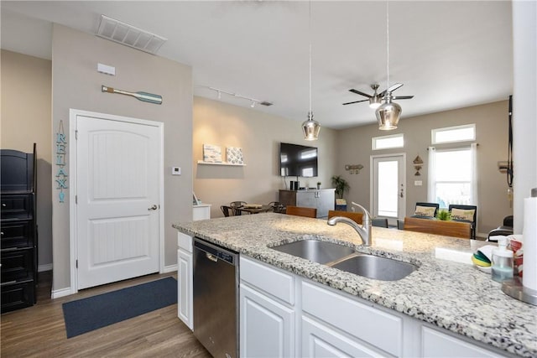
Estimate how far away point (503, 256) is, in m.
0.944
